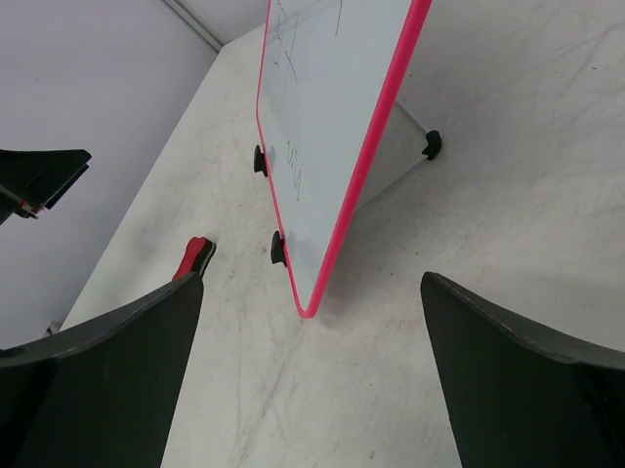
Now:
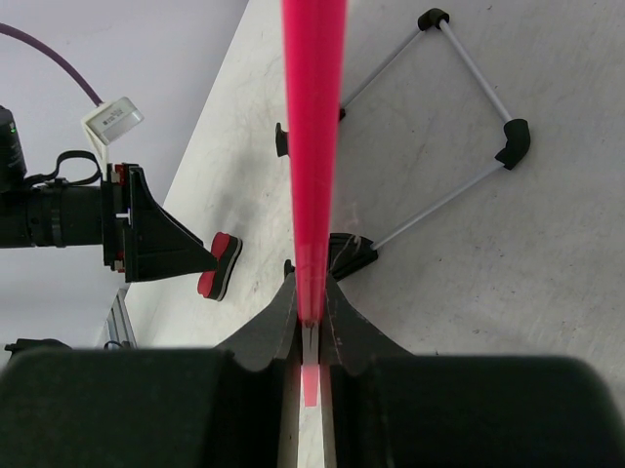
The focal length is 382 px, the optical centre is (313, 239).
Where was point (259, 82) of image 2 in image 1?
[226, 126]
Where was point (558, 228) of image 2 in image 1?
[459, 187]
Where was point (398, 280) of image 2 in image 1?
[360, 238]
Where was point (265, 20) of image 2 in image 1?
[229, 82]
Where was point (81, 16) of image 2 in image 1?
[57, 58]
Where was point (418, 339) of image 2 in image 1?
[377, 270]
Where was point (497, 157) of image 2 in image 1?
[422, 153]
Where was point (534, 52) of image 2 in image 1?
[439, 98]
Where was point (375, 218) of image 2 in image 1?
hidden
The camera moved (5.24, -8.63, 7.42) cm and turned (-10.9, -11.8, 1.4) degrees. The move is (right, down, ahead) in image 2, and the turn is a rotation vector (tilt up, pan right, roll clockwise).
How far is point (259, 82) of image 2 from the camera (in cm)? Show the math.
In image 1: (226, 126)
Lens distortion: small
Without the rotation = (226, 126) rotated by (10.9, 11.8, -1.4) degrees = (299, 47)
Parallax in x = 299 - 259 = 40 px
Pixels from centre = 299 - 313 = -14 px
Depth = (focal length · move right - pixels from centre · move ahead) / parallax = (382 · 5.24 - (-14) · 7.42) / 40 = (2001.68 - (-103.88)) / 40 = 2105.56 / 40 = 52.6 cm
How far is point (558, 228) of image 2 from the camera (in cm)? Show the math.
In image 1: (459, 187)
Lens distortion: small
Without the rotation = (459, 187) rotated by (10.9, 11.8, -1.4) degrees = (567, 94)
Parallax in y = 94 - 228 = -134 px
Pixels from centre = 94 - 239 = -145 px
Depth = (focal length · move down - pixels from centre · move ahead) / parallax = (382 · (-8.63) - (-145) · 7.42) / (-134) = (-3296.66 - (-1075.9)) / (-134) = -2220.76 / (-134) = 16.6 cm
